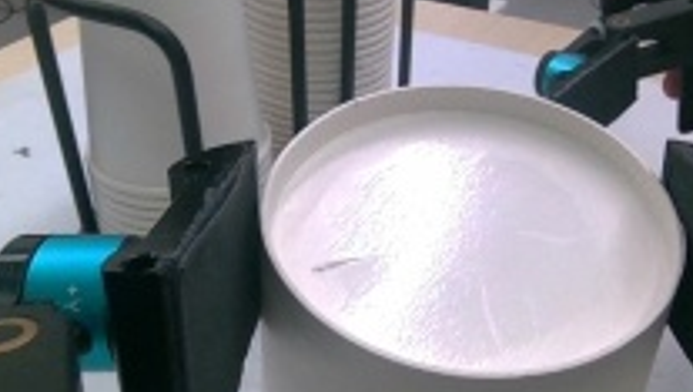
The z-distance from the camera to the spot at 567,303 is 83 mm.
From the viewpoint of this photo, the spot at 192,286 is 76 mm away.
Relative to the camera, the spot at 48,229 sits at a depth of 344 mm.
